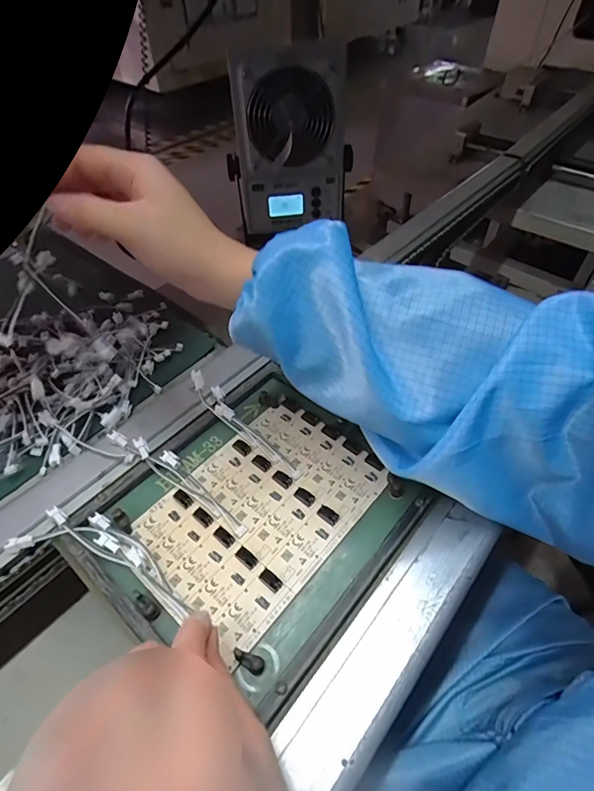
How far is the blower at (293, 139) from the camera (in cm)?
59.4
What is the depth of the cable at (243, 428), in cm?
38.2
